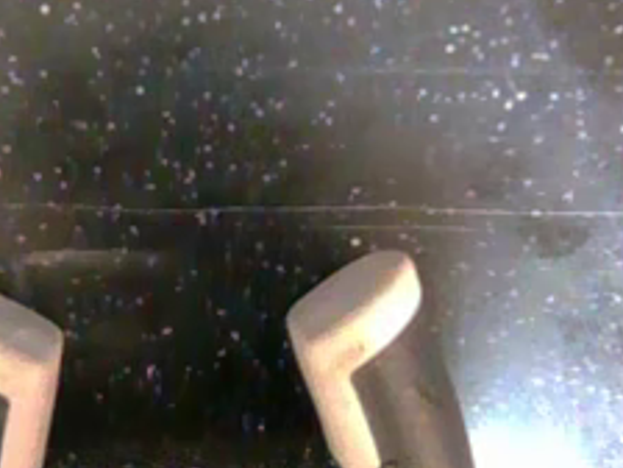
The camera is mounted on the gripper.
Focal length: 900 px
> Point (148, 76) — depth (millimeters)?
86 mm.
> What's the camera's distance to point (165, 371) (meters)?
0.090 m.
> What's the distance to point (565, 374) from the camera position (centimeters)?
9.8 cm.
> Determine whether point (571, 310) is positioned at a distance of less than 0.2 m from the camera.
Yep.
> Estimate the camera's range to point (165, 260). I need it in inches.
3.5 in.
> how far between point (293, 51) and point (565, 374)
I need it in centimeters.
4.4 cm.
